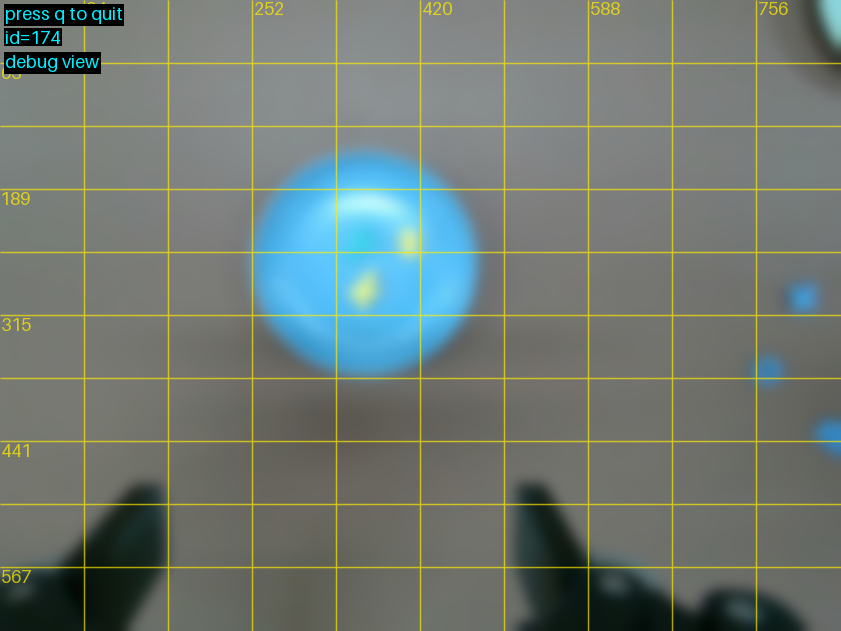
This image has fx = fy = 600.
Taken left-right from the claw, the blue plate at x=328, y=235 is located 1.4 inches to the left.
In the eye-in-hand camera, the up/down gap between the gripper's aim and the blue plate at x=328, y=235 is 2.5 inches up.
